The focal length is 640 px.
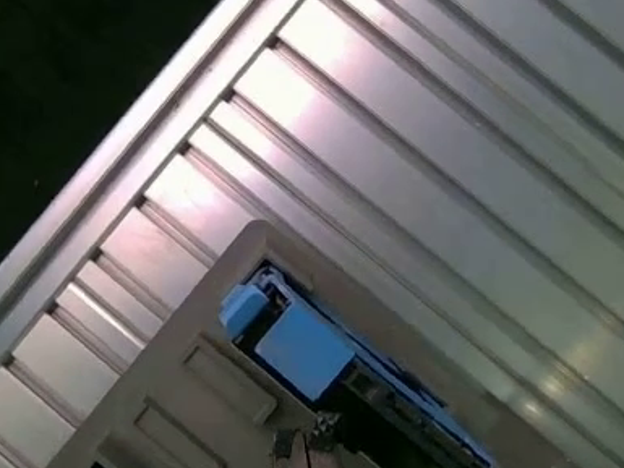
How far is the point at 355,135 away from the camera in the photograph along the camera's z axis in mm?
366

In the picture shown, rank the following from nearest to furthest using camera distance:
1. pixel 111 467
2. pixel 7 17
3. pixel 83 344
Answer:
pixel 111 467
pixel 83 344
pixel 7 17

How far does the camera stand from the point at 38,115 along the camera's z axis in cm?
113.0

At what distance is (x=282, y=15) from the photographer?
14.29 inches

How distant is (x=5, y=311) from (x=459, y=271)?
262mm

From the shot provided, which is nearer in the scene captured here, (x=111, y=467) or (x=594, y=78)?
(x=111, y=467)

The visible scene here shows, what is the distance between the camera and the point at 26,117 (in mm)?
1130

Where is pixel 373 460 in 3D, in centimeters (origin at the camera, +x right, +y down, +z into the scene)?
(2.0, 7.4, 21.4)

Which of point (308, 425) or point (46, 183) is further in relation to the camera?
point (46, 183)

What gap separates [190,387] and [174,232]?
0.087m

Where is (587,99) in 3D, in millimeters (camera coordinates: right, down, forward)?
(156, -77, 371)

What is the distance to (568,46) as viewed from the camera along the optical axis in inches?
14.56

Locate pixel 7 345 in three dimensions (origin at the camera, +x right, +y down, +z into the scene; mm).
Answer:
(-175, 64, 358)

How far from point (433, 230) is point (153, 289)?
0.162 metres

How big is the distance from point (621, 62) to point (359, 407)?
27.3cm

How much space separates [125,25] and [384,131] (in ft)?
3.007

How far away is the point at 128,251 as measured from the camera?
361 mm

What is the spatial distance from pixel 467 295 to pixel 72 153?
941 millimetres

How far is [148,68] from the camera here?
1.136 meters

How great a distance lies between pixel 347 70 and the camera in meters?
0.365

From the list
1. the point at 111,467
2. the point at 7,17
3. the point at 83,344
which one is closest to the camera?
the point at 111,467

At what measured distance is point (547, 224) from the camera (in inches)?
14.62

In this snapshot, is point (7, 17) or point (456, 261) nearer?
point (456, 261)
